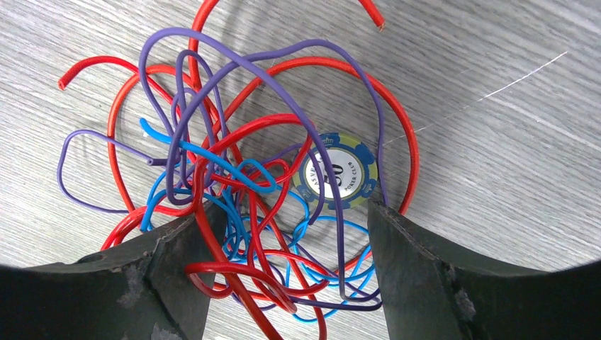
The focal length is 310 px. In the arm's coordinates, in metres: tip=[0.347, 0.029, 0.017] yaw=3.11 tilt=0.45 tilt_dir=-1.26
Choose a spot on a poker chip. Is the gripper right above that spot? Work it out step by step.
Poker chip: at (351, 156)
Where the gripper would land: (298, 198)
Error right in the picture ≈ 0.024 m
Error up in the picture ≈ 0.026 m
Picture right, in the arm's axes = (cos(yaw), sin(yaw)) = (cos(3.11), sin(3.11)) = (-1.000, 0.032)
Picture up, in the arm's axes = (-sin(yaw), cos(yaw)) = (-0.032, -1.000)
Move = error right × picture right + error up × picture up = 0.024 × (-1.000, 0.032) + 0.026 × (-0.032, -1.000) = (-0.025, -0.025) m
Target = tip + move = (0.347, 0.029) + (-0.025, -0.025) = (0.322, 0.004) m
Distance to move = √((-0.025)² + (-0.025)²) = 0.035 m
Lined up (within 0.02 m)? 0.035 ≥ 0.02, so no
